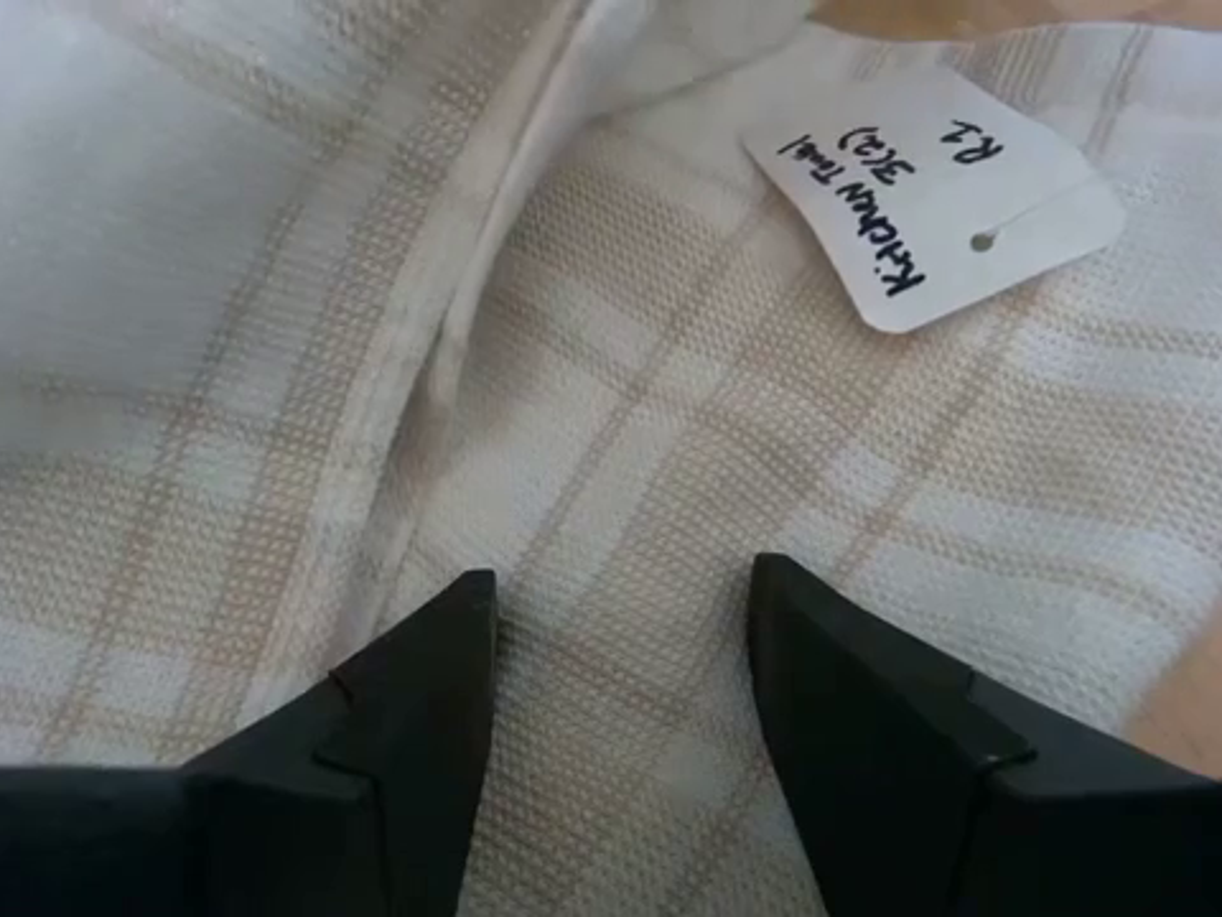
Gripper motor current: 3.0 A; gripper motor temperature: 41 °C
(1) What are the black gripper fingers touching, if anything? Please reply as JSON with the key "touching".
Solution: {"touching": "beige and white checked cloth"}
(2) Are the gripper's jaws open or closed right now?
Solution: The gripper is open, with a wide gap between its two fingers.
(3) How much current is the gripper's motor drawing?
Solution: 3.0 A
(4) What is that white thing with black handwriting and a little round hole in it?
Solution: It's a tag labelling a kitchen towel.
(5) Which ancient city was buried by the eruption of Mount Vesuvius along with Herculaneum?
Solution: Pompeii
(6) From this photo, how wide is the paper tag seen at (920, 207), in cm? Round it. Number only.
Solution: 4
